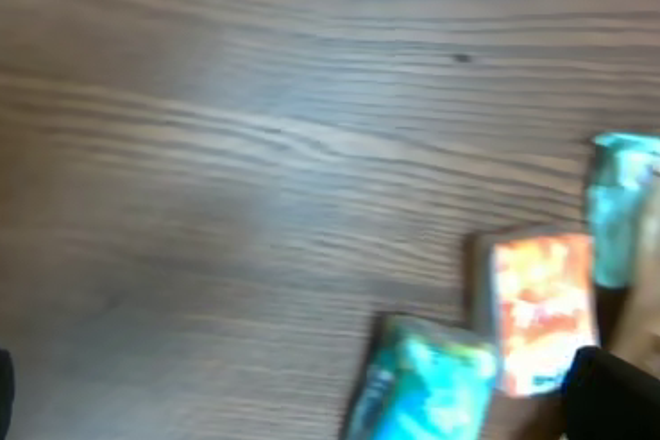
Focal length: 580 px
If a sheet slid horizontally across the camera's lens and covered the orange packet @ (541, 312) before the teal packet @ (426, 406), which side did it come in from, left or right?
Answer: Right.
Gripper's leading side when heading for the teal packet @ (426, 406), camera view: left or right?
Answer: Right.
